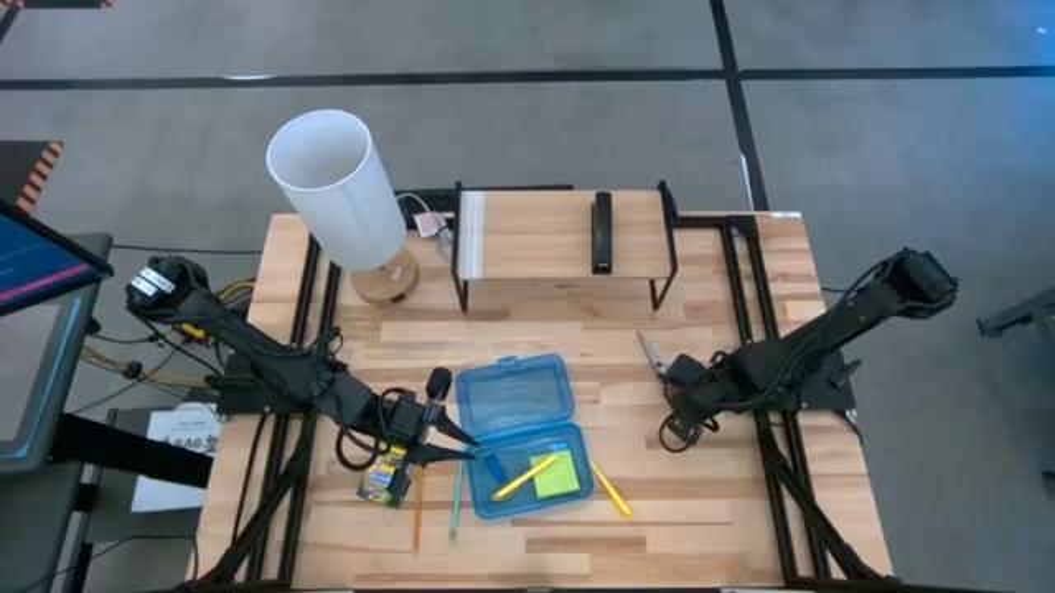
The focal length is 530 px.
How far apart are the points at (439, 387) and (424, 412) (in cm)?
4.4
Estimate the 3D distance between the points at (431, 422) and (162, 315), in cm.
37.8
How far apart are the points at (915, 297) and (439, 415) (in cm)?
67.3
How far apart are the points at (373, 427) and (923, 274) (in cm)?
77.2
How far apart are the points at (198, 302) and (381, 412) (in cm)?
27.6
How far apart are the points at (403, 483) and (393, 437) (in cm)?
6.1
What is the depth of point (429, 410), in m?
0.755
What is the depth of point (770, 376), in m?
0.746
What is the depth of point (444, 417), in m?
0.740
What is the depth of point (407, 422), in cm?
67.5
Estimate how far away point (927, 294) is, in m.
0.699
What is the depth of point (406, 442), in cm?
71.2
